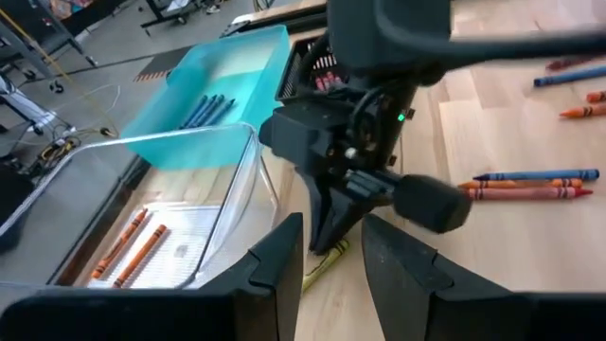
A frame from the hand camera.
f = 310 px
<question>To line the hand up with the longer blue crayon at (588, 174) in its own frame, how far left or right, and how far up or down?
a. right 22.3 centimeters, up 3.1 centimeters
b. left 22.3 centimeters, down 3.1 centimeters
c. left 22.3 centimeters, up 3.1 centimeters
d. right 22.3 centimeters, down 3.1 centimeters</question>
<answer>d.</answer>
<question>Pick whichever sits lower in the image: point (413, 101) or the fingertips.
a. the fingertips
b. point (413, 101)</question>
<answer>a.</answer>
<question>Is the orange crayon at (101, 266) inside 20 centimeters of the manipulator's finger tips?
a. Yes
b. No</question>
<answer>b.</answer>
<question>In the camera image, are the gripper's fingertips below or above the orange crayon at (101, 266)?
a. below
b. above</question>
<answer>b.</answer>
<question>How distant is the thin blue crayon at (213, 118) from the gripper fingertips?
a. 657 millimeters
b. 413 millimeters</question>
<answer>b.</answer>
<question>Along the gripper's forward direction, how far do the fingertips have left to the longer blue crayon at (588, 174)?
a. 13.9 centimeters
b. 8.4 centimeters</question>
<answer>a.</answer>
